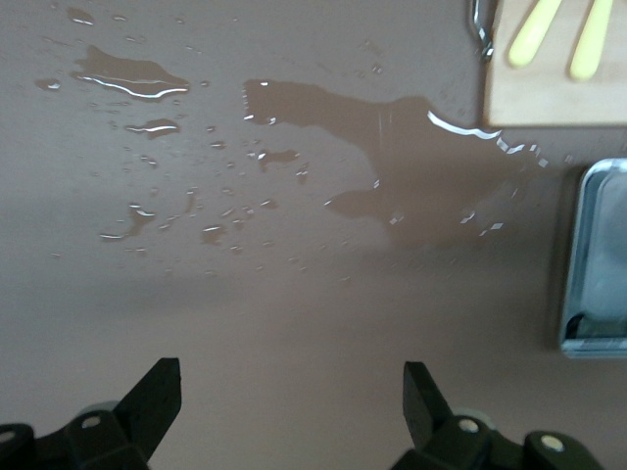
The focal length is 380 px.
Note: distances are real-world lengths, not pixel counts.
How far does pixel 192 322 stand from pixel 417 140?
0.30m

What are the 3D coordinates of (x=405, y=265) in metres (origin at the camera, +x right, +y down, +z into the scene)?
(0.093, 0.028, 0.399)

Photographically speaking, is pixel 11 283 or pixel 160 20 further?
pixel 11 283

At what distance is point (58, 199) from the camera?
1.247 feet

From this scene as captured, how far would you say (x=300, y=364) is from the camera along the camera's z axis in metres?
0.42

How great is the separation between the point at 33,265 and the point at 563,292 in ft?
1.84

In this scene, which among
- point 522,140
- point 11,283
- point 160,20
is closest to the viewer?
point 160,20

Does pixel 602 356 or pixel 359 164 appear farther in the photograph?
pixel 602 356

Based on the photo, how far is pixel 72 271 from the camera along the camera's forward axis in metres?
0.40

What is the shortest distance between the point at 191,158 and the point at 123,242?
11.4 centimetres

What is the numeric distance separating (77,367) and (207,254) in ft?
0.67

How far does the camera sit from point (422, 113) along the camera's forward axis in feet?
1.19

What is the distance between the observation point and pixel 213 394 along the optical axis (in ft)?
1.42

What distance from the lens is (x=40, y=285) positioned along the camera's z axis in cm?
40.1

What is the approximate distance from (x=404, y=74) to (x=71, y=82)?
0.31 m

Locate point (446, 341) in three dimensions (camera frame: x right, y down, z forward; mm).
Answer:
(143, 113, 419)

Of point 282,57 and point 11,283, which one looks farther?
point 11,283

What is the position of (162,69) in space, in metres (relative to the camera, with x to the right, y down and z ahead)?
(-0.145, -0.159, 0.353)

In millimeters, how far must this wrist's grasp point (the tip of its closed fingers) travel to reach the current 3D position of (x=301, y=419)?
313

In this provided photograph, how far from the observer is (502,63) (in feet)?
1.11

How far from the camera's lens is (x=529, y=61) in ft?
1.09

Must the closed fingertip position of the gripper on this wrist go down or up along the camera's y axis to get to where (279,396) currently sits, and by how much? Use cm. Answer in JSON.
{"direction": "down", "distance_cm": 11.7}

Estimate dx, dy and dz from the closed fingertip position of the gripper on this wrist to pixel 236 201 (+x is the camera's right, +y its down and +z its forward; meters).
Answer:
(-0.070, -0.100, 0.217)

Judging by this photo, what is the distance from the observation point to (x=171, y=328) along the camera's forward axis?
1.355 feet

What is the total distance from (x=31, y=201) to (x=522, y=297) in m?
0.52

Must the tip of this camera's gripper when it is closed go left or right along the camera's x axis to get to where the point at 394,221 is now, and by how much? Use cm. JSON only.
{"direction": "right", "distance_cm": 9.0}

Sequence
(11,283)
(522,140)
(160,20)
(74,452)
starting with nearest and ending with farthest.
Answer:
(74,452)
(160,20)
(522,140)
(11,283)
